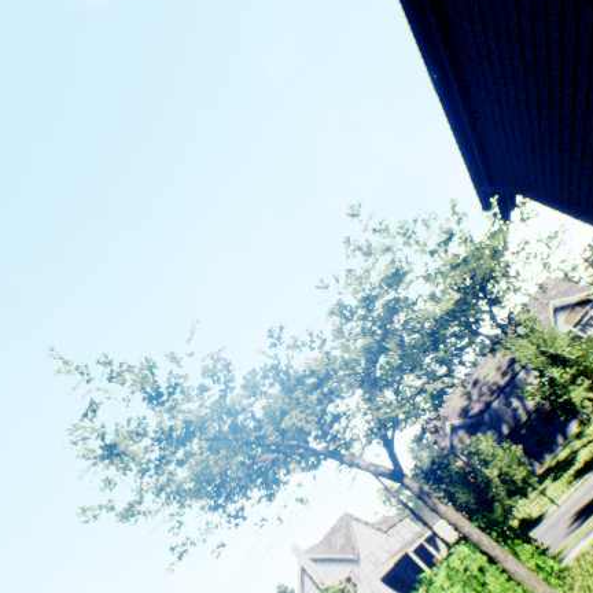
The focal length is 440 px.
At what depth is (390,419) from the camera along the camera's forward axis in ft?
45.8

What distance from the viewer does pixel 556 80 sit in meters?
6.44

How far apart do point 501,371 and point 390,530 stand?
25.9m

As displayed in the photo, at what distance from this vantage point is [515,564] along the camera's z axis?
12181mm

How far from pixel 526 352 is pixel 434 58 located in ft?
55.2

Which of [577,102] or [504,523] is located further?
[504,523]

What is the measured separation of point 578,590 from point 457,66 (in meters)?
12.6

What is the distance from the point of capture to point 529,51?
246 inches

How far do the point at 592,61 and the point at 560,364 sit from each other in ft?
58.3

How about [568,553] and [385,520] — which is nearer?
[568,553]

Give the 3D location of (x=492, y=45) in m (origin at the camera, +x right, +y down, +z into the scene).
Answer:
(2.52, -3.21, 6.58)

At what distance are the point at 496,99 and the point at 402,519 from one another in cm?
6450

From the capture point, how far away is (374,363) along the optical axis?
17.4 m

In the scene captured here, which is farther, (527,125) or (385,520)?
(385,520)

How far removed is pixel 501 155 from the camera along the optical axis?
31.2ft

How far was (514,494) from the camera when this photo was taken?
29305mm

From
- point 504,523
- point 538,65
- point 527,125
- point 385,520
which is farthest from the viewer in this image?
point 385,520

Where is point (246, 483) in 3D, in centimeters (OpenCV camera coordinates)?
(-170, 640, 1404)

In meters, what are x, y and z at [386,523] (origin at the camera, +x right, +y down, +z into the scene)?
(12.32, 31.69, 58.55)

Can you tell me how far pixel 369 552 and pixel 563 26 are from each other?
176 feet

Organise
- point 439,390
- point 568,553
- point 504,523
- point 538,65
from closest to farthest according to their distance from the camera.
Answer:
1. point 538,65
2. point 439,390
3. point 504,523
4. point 568,553

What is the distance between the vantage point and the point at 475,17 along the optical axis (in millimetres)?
6248

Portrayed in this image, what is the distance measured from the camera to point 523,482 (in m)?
29.2
